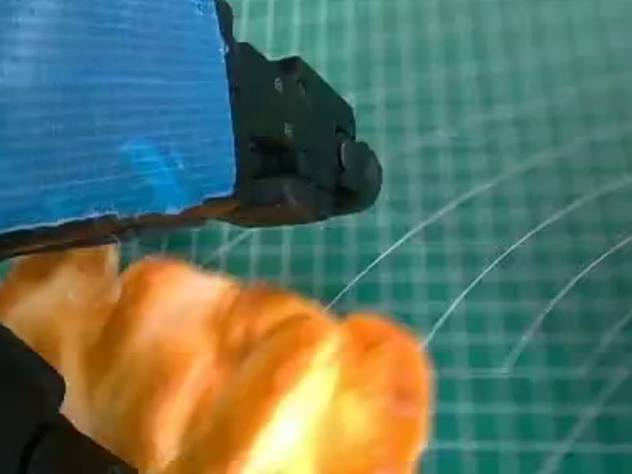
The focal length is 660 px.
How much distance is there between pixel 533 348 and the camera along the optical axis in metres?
0.180

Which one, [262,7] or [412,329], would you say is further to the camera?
[262,7]

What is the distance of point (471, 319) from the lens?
7.30 inches

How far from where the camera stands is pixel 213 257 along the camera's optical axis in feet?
0.661

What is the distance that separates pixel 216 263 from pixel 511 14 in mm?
134

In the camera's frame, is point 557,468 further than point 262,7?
No

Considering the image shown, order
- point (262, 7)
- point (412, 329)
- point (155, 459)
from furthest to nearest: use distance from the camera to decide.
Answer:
point (262, 7) → point (412, 329) → point (155, 459)

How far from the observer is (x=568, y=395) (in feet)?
0.568

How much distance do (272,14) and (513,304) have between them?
0.459 feet

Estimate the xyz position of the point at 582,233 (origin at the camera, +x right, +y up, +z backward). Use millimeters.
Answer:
(74, 0, -197)

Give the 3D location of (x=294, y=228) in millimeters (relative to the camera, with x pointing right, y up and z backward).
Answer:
(-7, 2, -204)

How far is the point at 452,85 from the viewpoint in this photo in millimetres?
229

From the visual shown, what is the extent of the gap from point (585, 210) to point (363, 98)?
0.255 feet

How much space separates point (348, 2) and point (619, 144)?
4.18 inches

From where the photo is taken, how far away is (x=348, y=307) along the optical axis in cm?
19.0

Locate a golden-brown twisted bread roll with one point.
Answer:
(241, 415)

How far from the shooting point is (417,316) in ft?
0.614

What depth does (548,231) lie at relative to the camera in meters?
0.198
